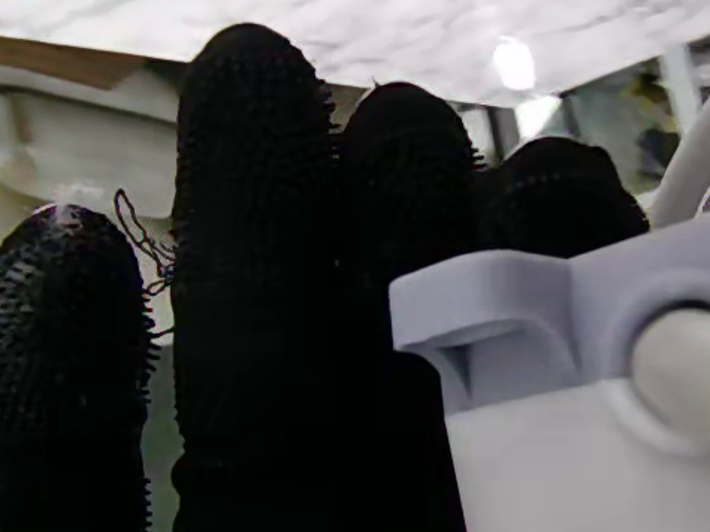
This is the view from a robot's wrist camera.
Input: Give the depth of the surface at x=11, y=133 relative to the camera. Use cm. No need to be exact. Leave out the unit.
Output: 82
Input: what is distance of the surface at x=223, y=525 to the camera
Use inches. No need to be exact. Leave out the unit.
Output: 4
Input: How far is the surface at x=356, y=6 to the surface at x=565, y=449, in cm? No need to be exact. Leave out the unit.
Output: 50
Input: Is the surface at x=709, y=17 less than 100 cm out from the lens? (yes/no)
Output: Yes.
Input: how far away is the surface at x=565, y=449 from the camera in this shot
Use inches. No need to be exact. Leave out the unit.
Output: 3
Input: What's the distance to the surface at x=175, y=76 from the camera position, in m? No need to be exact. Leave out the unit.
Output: 1.03
